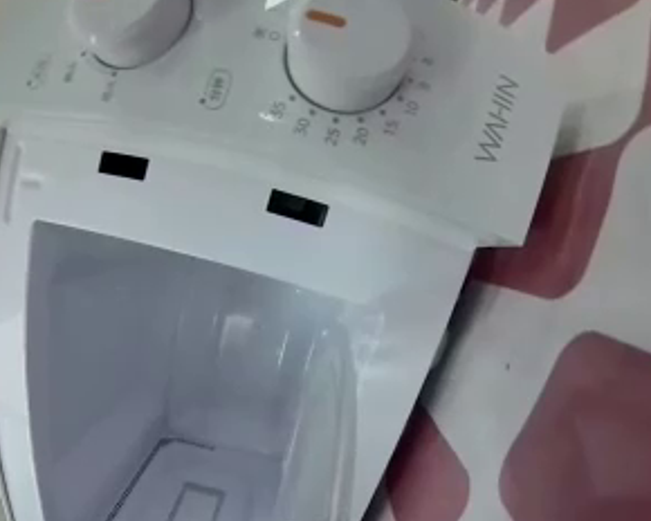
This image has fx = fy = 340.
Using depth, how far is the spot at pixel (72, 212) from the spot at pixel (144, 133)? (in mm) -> Around 56 millimetres.
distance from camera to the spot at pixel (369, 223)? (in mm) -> 144 millimetres from the camera.
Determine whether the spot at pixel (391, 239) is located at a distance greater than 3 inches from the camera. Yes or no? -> Yes.
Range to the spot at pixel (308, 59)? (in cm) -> It's 10.2 centimetres away.
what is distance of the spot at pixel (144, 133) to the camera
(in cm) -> Approximately 12.5 centimetres.
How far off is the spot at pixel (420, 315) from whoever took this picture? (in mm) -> Around 150 millimetres.
